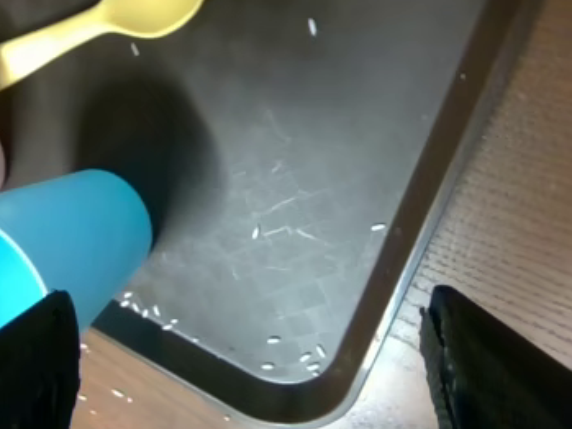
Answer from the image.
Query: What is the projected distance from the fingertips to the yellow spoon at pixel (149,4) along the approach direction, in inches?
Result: 6.3 inches from the fingertips.
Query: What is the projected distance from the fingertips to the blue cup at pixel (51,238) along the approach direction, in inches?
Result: 3.9 inches from the fingertips.
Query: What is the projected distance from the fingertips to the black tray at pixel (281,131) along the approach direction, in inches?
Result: 5.4 inches from the fingertips.
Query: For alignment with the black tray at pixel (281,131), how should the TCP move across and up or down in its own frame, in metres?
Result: Go 0.016 metres right and 0.020 metres down.
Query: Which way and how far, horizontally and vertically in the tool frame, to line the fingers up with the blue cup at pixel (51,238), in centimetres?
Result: The gripper should go 7.4 centimetres left and 4.9 centimetres down.
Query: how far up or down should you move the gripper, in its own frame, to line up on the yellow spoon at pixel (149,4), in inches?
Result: It's 1.2 inches up.
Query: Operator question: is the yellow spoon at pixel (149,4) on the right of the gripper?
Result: No.
